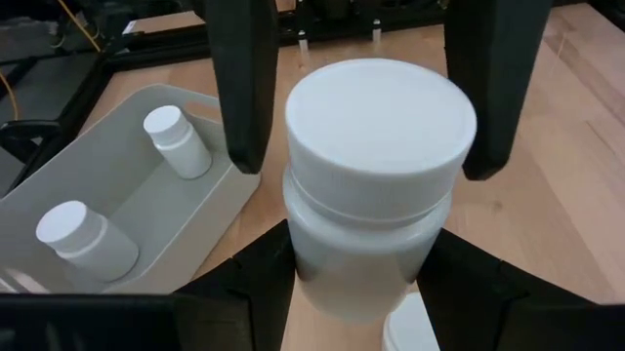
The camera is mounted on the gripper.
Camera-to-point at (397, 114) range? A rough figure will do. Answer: approximately 6 centimetres
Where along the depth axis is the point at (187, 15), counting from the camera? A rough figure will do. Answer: approximately 56 centimetres
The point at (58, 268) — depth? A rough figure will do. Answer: approximately 28 centimetres
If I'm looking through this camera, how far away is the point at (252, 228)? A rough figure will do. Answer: approximately 29 centimetres
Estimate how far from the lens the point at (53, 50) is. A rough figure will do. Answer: approximately 228 centimetres
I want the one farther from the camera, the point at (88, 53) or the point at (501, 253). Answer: the point at (88, 53)
